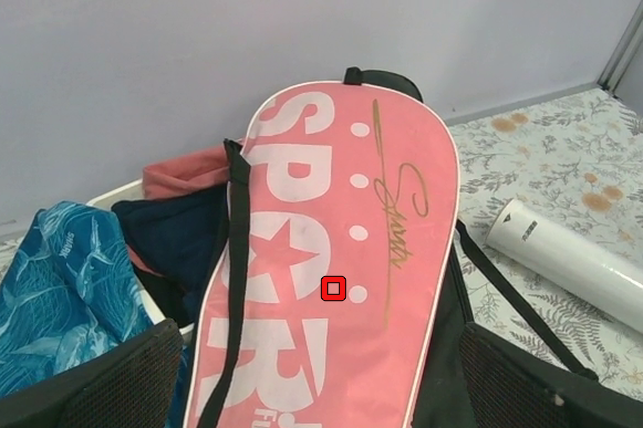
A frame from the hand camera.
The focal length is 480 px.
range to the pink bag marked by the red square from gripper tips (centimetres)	26.3
